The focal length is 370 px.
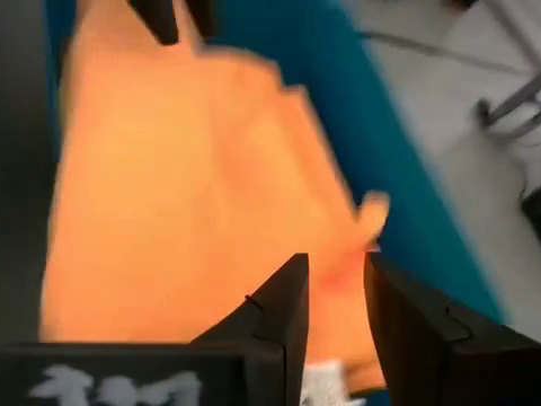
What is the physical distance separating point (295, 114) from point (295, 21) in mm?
84

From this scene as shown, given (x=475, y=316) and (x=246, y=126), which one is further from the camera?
(x=246, y=126)

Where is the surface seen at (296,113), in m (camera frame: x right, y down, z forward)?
(0.016, -0.054, 0.220)

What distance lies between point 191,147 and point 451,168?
6.509 ft

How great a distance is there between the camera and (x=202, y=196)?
0.145 m

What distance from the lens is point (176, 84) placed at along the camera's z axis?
0.160 m

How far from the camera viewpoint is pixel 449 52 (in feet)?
8.157

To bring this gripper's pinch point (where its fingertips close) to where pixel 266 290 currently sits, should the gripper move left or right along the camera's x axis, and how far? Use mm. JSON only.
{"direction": "left", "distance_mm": 20}

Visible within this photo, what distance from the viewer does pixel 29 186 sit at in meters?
0.189

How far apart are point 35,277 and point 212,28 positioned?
0.133 m

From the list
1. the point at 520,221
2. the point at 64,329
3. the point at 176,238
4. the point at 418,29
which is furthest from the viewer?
the point at 418,29

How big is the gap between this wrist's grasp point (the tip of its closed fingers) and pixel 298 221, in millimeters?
63

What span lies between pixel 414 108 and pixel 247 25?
1.962 metres

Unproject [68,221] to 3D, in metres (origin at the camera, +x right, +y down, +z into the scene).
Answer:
(-0.056, 0.005, 0.105)

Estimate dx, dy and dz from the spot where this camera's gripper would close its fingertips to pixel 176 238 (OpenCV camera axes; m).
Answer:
(-0.051, -0.007, 0.018)

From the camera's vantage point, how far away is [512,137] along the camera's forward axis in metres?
2.305

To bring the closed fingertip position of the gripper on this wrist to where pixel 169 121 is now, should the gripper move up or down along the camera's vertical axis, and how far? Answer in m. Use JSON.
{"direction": "up", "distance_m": 0.051}

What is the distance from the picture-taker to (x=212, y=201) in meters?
0.150

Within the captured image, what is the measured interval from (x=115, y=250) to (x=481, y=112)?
2668 millimetres

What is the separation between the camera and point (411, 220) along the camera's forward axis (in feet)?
0.714

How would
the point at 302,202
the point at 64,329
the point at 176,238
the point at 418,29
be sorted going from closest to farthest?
the point at 64,329 < the point at 176,238 < the point at 302,202 < the point at 418,29

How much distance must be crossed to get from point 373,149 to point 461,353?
203mm

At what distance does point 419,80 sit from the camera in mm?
2160

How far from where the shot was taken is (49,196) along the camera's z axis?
190 mm

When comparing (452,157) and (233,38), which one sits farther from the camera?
(452,157)

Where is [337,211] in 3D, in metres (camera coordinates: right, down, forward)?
(0.033, 0.004, 0.180)
